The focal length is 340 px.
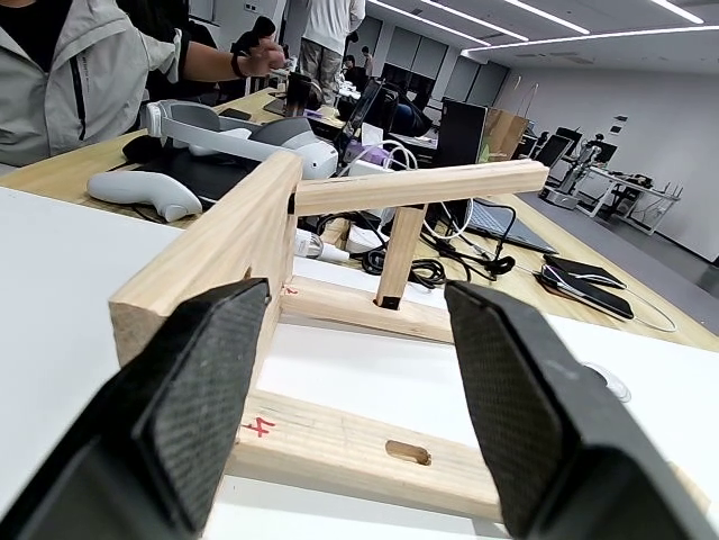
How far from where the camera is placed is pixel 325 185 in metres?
0.244

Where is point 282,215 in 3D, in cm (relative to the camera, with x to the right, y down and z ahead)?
(-4.8, -4.1, 21.6)

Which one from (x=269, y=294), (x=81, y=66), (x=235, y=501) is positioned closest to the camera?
(x=269, y=294)

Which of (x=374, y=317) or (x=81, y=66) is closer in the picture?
(x=374, y=317)

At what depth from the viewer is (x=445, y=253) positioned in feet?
2.066

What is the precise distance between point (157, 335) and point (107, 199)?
0.490 m

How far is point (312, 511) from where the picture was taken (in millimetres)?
197

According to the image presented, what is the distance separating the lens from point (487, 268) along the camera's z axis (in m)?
0.626

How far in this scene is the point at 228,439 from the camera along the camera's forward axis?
0.073 m

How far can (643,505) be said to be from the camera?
0.138 ft

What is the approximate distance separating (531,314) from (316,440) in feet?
0.548

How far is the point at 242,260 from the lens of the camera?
13.8cm

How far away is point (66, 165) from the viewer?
1.685ft

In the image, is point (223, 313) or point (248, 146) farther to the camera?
point (248, 146)

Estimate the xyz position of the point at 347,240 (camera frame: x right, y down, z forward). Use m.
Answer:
(-0.018, -0.062, 0.528)

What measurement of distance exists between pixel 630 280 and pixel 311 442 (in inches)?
37.03

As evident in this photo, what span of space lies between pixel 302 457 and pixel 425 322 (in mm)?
197

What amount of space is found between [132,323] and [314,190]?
0.564ft

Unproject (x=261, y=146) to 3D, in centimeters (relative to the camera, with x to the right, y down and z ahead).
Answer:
(-14.6, -19.9, 50.9)

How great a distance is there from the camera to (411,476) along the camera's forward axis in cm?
19.7

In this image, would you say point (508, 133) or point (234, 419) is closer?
point (234, 419)

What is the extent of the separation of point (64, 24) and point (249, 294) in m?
0.946

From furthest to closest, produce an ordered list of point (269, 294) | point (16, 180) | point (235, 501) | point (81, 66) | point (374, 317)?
point (81, 66), point (16, 180), point (374, 317), point (235, 501), point (269, 294)
